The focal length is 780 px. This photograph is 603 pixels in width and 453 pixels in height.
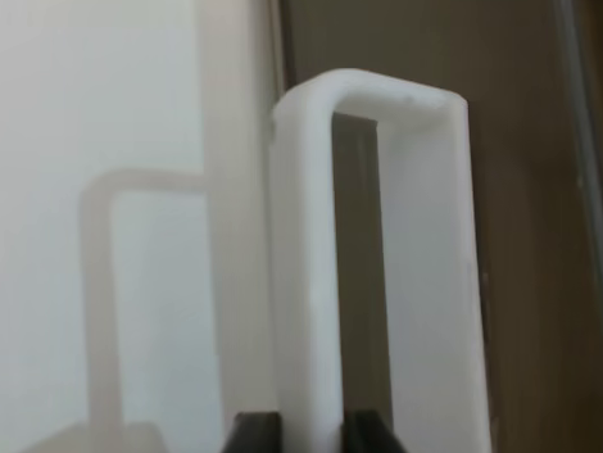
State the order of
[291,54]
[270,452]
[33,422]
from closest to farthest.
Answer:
[270,452]
[33,422]
[291,54]

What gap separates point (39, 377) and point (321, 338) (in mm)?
94

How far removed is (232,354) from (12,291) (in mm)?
60

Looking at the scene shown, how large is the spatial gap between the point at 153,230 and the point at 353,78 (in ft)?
0.292

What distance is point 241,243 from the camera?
0.708 ft

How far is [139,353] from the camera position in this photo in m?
0.192

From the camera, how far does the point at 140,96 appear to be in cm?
20.5

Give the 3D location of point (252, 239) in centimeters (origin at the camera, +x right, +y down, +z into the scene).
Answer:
(-1.4, 0.4, 21.8)

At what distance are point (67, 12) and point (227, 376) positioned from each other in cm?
10.1

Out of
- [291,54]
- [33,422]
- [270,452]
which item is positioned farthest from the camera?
[291,54]

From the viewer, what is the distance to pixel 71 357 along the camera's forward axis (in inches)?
7.18

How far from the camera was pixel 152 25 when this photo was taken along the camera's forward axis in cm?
21.1

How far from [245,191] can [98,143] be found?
0.044 m

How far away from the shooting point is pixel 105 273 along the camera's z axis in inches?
7.52

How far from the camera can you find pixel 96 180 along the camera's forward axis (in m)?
0.194

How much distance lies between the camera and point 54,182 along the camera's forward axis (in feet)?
0.616

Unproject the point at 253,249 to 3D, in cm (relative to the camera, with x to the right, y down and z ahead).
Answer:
(-1.3, 0.6, 21.8)

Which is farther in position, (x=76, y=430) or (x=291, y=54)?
(x=291, y=54)

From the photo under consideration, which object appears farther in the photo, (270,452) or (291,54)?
(291,54)

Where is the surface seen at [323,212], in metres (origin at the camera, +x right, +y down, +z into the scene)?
(0.003, -0.002, 0.117)

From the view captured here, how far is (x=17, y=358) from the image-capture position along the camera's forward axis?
175mm

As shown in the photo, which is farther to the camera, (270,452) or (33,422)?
(33,422)

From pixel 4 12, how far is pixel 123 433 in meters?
0.104
